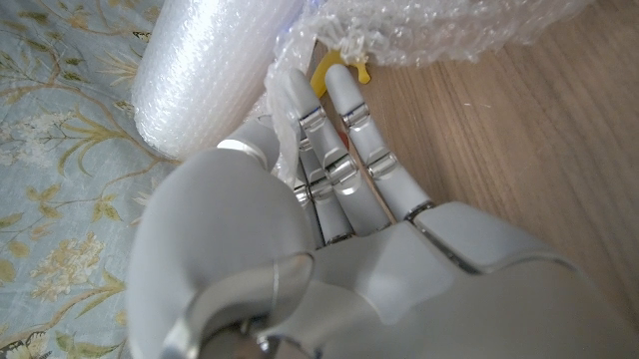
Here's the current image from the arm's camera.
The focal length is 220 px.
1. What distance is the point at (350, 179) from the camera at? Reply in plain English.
10.8 centimetres or so.
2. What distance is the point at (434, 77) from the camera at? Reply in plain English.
23.5 centimetres or so.
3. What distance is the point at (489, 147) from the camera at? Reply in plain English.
17.9 centimetres or so.
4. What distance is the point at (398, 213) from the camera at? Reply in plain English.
9.7 centimetres or so.
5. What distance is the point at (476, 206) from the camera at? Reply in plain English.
17.9 centimetres or so.
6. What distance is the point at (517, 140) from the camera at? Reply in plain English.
16.5 centimetres or so.
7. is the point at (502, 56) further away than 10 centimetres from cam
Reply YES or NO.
YES
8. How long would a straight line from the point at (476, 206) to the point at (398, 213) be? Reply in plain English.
Approximately 12.4 centimetres.
